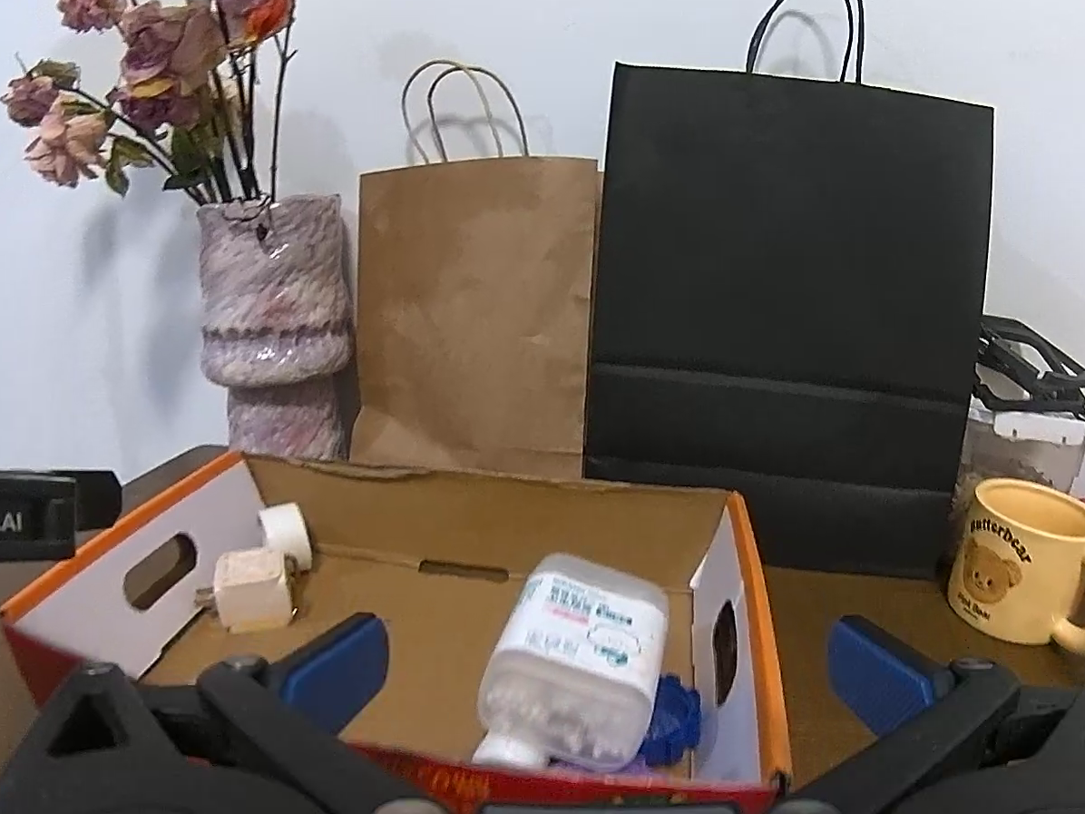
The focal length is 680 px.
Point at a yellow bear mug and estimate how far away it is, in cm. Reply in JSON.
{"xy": [1036, 577], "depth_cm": 34.1}
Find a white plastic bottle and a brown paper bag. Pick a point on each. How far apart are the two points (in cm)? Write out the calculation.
White plastic bottle: pixel (573, 654), depth ≈ 24.0 cm
Brown paper bag: pixel (474, 314), depth ≈ 48.4 cm
Gap across the image ≈ 19.9 cm
Depth gap = 48.4 − 24.0 = 24.4 cm
Total distance = √(gap across the image² + depth gap²) = √(19.9² + 24.4²) = 31.5 cm
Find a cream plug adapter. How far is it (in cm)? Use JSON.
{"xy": [251, 591], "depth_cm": 32.9}
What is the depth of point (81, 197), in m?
0.58
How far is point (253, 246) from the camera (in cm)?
43.9
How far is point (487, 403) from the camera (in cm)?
49.3
